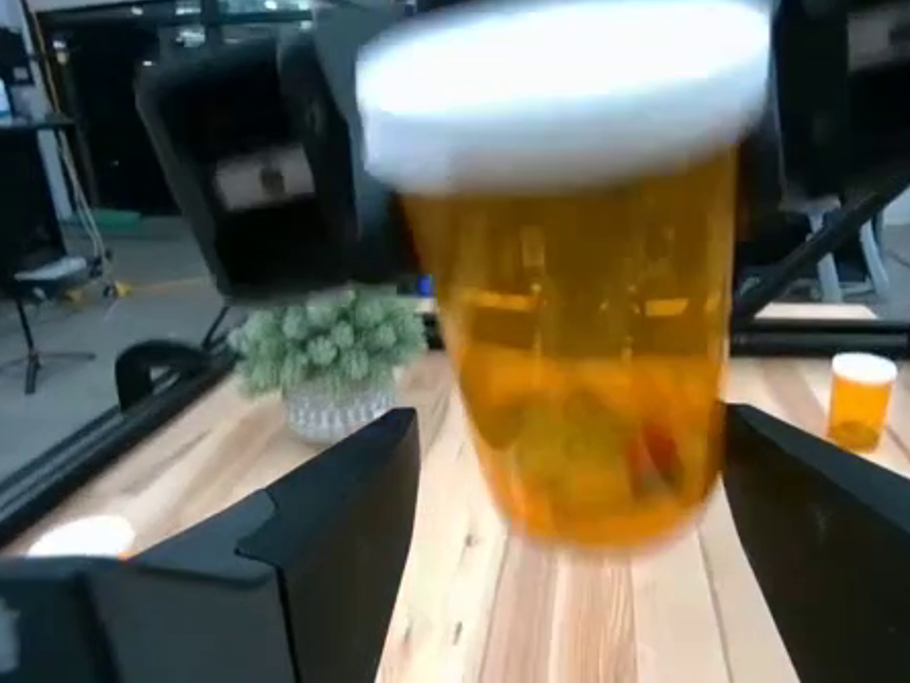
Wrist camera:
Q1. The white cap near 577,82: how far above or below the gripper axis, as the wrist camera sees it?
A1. In the end effector's frame, the white cap near 577,82's up/down displacement from the approach line is 2.2 in up.

